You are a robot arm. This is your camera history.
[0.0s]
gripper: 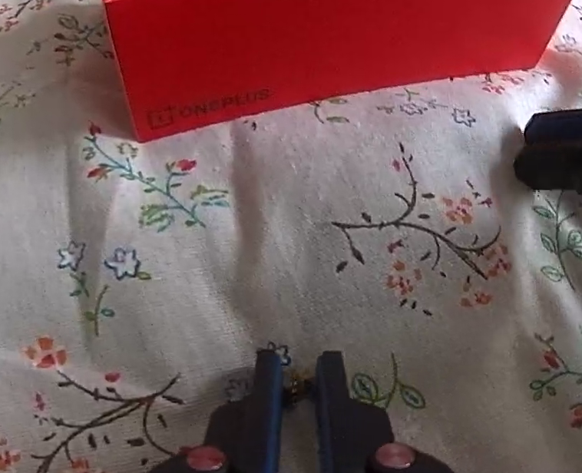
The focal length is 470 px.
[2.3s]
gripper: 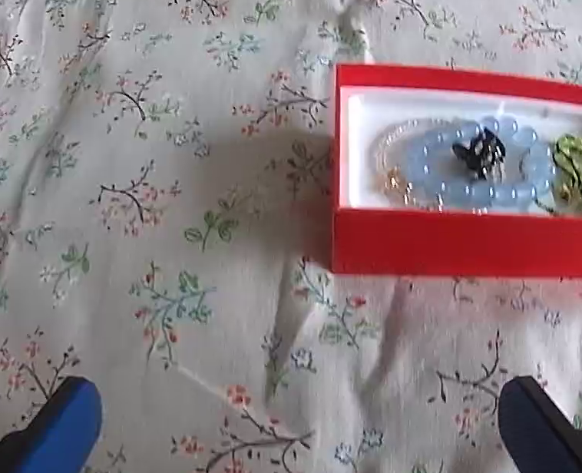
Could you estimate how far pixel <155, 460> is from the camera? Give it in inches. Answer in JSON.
{"answer_in": 7.3}
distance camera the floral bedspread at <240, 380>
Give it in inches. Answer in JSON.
{"answer_in": 8.0}
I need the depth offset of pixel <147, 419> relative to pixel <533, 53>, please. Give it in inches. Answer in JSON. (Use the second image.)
{"answer_in": -4.1}
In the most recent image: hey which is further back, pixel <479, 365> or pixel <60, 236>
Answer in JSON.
{"answer": "pixel <60, 236>"}
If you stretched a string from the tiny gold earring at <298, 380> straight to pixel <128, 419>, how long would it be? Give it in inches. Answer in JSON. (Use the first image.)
{"answer_in": 1.7}
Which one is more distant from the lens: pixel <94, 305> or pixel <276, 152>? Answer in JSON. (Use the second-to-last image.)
{"answer": "pixel <276, 152>"}
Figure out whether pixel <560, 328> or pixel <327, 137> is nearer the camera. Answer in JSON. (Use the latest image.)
{"answer": "pixel <560, 328>"}
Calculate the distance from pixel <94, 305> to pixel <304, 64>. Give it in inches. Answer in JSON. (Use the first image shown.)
{"answer_in": 3.8}
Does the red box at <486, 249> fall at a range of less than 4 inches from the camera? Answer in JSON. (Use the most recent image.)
{"answer": false}
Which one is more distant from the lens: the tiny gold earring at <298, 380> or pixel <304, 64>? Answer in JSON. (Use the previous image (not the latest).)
{"answer": "pixel <304, 64>"}
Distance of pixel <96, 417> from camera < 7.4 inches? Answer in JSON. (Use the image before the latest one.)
{"answer": true}
